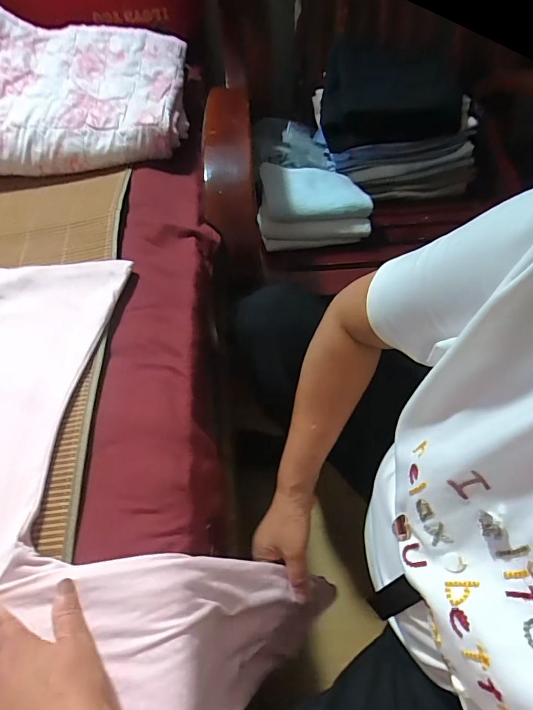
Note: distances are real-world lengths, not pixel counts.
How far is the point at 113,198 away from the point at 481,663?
2.349 feet

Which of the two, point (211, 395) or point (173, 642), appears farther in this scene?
point (211, 395)

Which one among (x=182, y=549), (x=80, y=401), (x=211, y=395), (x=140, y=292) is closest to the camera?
(x=182, y=549)

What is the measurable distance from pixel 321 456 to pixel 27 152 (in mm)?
715

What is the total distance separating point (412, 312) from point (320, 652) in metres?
0.673

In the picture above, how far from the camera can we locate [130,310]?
59.1cm

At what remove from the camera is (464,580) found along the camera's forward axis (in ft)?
0.950

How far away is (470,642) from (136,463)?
0.343m

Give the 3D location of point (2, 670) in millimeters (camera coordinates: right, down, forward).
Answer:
(-201, 240, 321)

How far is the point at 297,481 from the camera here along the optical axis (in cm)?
49.6

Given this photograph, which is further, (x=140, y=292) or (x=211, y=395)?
(x=211, y=395)

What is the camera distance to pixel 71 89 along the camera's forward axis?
0.773 metres

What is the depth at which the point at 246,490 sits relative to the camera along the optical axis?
908 millimetres

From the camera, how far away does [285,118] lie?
1.007m

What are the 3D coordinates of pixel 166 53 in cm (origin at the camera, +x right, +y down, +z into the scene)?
(-20.1, -60.8, 85.2)

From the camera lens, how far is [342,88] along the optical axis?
79.0cm

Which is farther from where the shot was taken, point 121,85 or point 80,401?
point 121,85

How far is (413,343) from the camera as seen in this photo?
1.256 ft

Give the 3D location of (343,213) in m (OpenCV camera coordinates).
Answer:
(0.138, -0.254, 0.760)

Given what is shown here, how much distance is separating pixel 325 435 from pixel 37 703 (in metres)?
0.334

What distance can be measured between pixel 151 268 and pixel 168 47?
550 mm

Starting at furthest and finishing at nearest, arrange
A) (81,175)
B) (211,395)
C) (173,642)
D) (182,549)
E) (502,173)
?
(502,173) → (81,175) → (211,395) → (182,549) → (173,642)

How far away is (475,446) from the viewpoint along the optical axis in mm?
277
